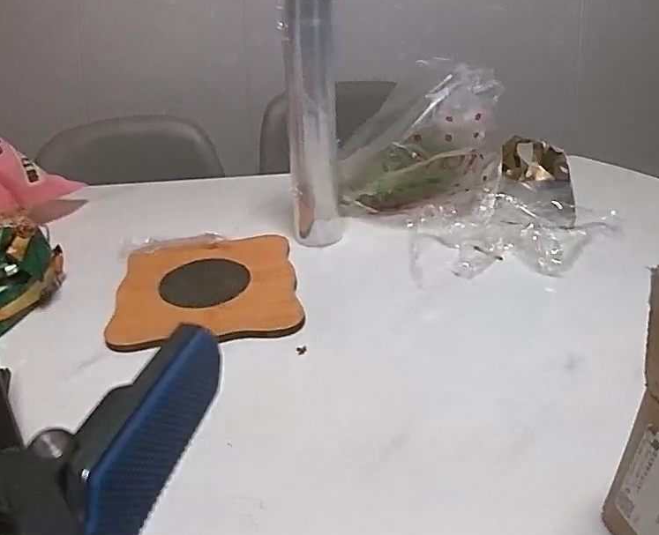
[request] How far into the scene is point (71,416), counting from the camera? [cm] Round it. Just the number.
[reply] 38
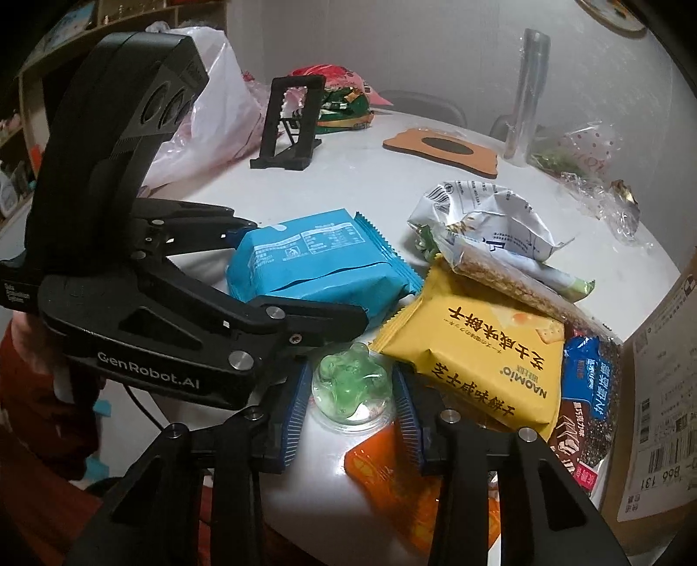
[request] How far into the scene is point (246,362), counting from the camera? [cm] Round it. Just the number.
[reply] 7
